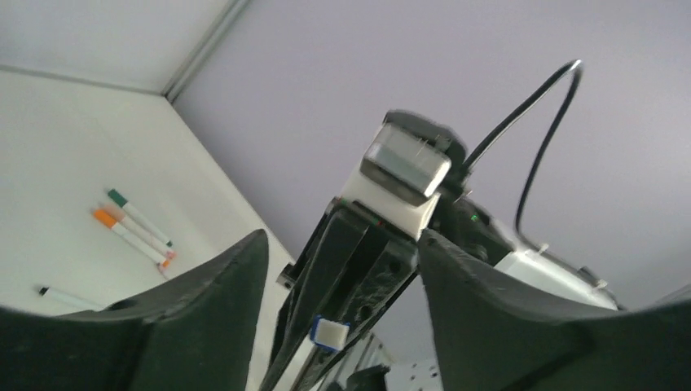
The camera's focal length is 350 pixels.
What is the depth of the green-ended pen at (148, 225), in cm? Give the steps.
Actual size ≈ 12.3 cm
Endpoints: (110, 190), (170, 246)
Size in pixels = √((170 - 110)² + (246 - 190)²) = 82 px
Distance = focal length × actual size / size in pixels = 350 × 12.3 / 82 = 52.5 cm
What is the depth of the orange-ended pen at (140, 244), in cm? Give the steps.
Actual size ≈ 12.4 cm
Endpoints: (96, 210), (167, 266)
Size in pixels = √((167 - 96)² + (266 - 210)²) = 90 px
Distance = focal length × actual size / size in pixels = 350 × 12.4 / 90 = 48.2 cm
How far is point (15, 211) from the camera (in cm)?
41.7
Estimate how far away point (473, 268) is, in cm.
9.9
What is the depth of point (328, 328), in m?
0.194
